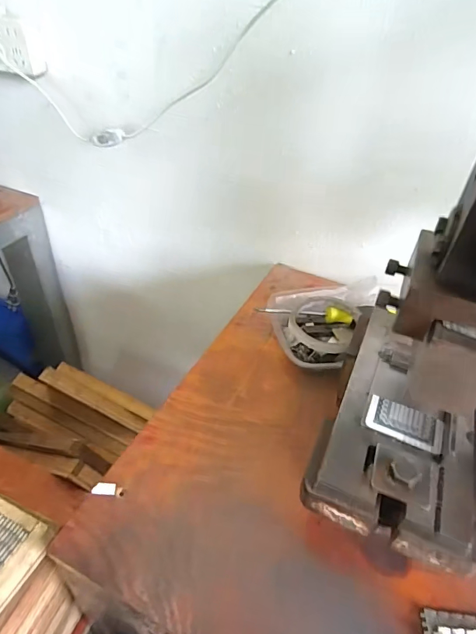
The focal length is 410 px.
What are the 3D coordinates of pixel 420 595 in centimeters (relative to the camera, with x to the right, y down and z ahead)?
(14.3, 21.8, 32.0)

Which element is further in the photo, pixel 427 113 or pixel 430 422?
pixel 427 113

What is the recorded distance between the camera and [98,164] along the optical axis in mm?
741

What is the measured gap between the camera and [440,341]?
25.0 cm

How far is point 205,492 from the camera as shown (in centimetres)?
37.1

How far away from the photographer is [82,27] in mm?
599

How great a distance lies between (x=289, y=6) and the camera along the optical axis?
46.2 centimetres

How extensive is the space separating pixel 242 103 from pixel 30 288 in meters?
0.655

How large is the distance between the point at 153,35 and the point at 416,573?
0.689 meters

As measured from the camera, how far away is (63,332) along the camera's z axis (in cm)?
105.1

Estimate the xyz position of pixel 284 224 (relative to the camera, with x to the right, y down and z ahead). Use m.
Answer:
(0.076, -0.150, 0.659)

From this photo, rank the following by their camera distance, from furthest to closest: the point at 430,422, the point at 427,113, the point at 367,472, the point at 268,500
the point at 427,113, the point at 268,500, the point at 430,422, the point at 367,472

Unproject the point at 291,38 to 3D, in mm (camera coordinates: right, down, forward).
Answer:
(64, -332, 489)

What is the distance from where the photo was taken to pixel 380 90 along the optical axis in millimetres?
489

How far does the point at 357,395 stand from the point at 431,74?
14.58 inches

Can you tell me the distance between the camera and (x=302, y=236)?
0.650m

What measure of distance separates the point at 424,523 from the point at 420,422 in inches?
3.09

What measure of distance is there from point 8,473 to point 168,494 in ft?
1.235

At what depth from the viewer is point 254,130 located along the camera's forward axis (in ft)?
1.945

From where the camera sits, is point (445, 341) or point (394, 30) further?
point (394, 30)

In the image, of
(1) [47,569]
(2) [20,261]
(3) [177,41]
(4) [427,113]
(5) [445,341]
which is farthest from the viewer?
(2) [20,261]

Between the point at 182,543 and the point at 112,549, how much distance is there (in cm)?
5.6

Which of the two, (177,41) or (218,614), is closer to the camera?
(218,614)
